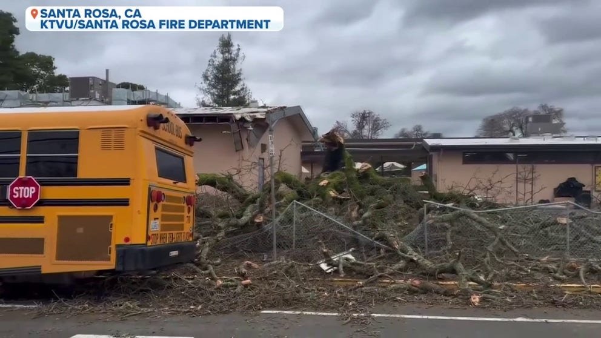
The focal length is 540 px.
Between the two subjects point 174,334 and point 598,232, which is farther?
point 598,232

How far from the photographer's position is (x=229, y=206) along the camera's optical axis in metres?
11.9

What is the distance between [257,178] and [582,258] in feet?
31.7

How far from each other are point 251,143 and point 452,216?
7.99 metres

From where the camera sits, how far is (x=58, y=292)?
859 centimetres

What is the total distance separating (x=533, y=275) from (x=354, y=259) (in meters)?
3.06

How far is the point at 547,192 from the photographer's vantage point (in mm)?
22062

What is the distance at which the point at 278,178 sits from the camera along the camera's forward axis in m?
12.6

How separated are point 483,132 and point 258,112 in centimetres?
4476

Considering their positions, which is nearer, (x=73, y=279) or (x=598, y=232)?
(x=73, y=279)

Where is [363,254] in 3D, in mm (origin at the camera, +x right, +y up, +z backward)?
(1180, -1613, -10086)

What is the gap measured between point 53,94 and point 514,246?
18787mm

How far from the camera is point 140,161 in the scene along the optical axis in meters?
7.46

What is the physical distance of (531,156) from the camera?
73.7 feet

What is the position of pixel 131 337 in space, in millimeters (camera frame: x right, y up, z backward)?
(-2008, -2008, -6379)

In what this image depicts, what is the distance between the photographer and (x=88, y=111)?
7.74m

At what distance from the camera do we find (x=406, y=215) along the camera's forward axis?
11.9m

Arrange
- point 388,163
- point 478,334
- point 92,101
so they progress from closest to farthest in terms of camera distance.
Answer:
point 478,334, point 92,101, point 388,163

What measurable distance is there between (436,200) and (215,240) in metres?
5.43

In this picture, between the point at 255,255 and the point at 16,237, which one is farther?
the point at 255,255

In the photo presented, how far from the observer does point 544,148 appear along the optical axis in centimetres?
2220

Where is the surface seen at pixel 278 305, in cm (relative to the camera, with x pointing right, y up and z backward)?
(-32, -200, -784)

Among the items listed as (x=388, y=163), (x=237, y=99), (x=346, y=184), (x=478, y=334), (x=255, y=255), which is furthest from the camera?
(x=237, y=99)
